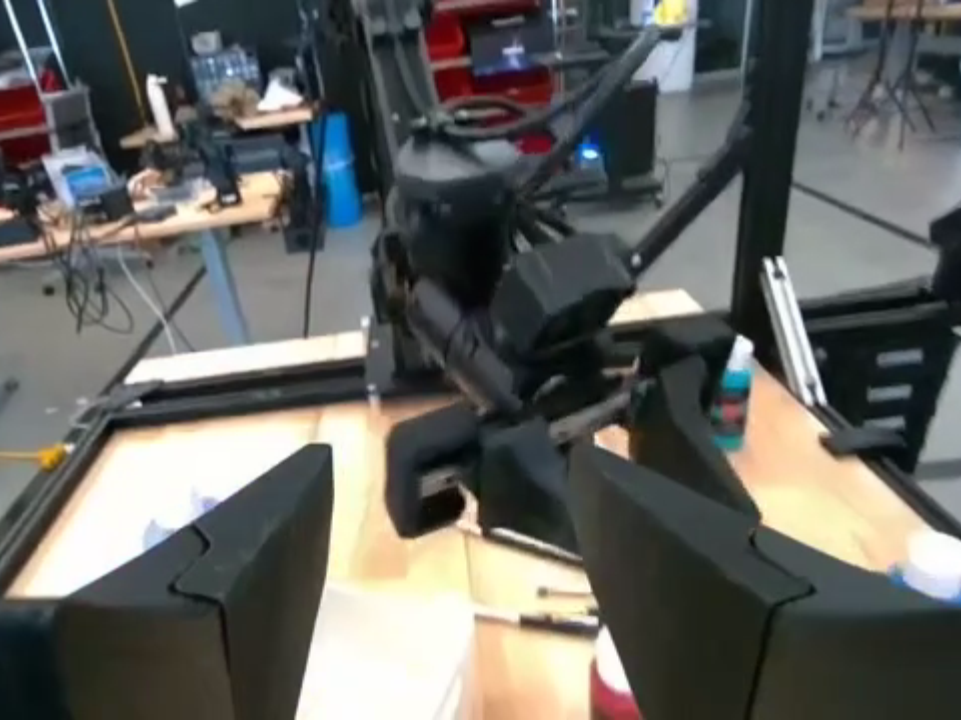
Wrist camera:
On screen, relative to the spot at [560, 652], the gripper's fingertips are higher.
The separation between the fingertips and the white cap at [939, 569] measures 13 inches.
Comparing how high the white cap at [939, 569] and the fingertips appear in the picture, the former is lower.
